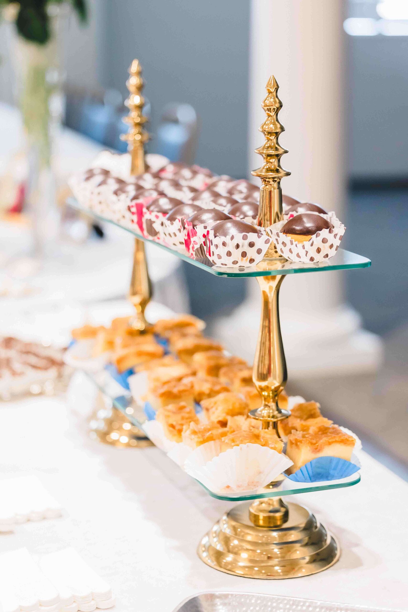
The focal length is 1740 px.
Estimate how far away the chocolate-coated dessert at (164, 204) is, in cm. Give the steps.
Endpoints: (147, 209), (182, 202)
Actual span ≈ 3.3 cm
Span in pixels = √((182 − 147)² + (209 − 202)²) = 36 px
Depth = focal length × actual span / span in pixels = 1740 × 3.3 / 36 = 159.5 cm
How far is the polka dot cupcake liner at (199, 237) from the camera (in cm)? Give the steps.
Endpoints: (200, 224), (200, 259)
Actual span ≈ 3.0 cm
Span in pixels = 259 − 224 = 35 px
Depth = focal length × actual span / span in pixels = 1740 × 3.0 / 35 = 149.1 cm
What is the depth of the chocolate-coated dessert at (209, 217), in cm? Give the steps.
Endpoints: (188, 221), (225, 213)
Actual span ≈ 3.3 cm
Span in pixels = √((225 − 188)² + (221 − 213)²) = 38 px
Depth = focal length × actual span / span in pixels = 1740 × 3.3 / 38 = 151.1 cm
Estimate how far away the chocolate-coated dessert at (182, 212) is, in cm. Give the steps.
Endpoints: (165, 218), (203, 209)
Actual span ≈ 3.5 cm
Span in pixels = √((203 − 165)² + (218 − 209)²) = 39 px
Depth = focal length × actual span / span in pixels = 1740 × 3.5 / 39 = 156.2 cm
